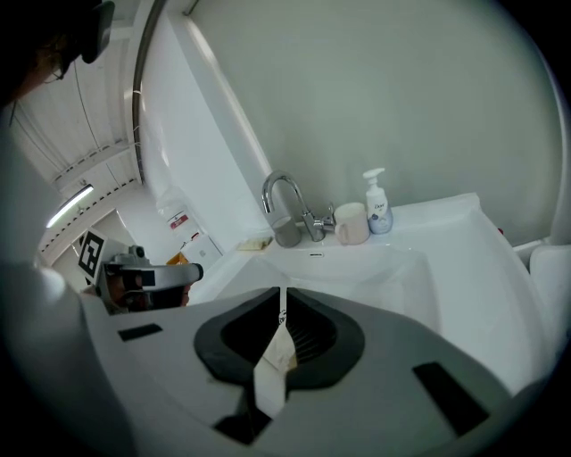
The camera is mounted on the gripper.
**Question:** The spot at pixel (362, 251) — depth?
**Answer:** Around 13.0 inches

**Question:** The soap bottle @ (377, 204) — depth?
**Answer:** Around 11.3 inches

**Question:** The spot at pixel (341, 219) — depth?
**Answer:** Around 12.7 inches

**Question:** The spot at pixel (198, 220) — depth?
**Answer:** Around 48.0 inches

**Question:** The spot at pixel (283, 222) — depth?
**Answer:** Around 18.5 inches

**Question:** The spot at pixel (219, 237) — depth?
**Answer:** Around 44.4 inches

